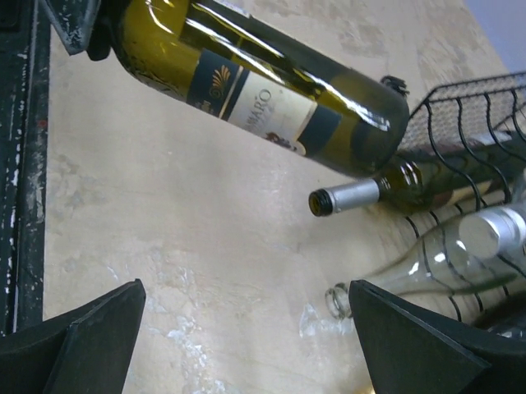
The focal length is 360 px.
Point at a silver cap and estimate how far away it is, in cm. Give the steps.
Position in the image: (493, 227)
Endpoints: (485, 209), (500, 252)
Span in the image = sqrt((500 - 485)^2 + (252 - 209)^2) = 46 px
True span ≈ 3.2 cm
Distance = focal length * true span / span in the image = 360 * 3.2 / 46 = 25.0 cm
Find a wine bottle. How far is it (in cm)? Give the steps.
Position in the image: (193, 47)
Endpoints: (228, 121), (271, 27)
Span in the image = sqrt((271 - 228)^2 + (121 - 27)^2) = 103 px
True span ≈ 6.7 cm
Distance = focal length * true span / span in the image = 360 * 6.7 / 103 = 23.4 cm
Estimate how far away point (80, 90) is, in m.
0.43
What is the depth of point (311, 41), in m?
0.54
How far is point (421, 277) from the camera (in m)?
0.34
